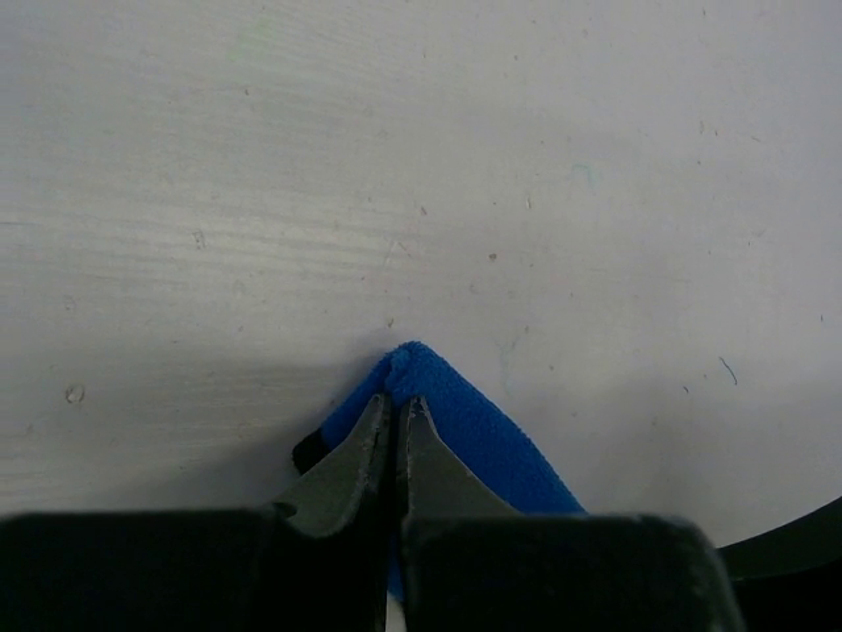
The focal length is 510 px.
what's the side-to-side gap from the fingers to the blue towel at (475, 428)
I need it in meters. right by 0.022
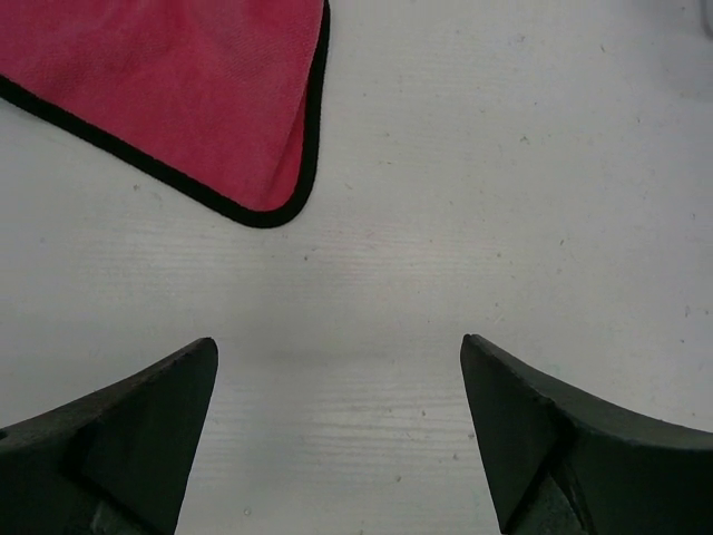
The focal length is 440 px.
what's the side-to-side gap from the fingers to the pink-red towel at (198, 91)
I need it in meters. left by 0.084
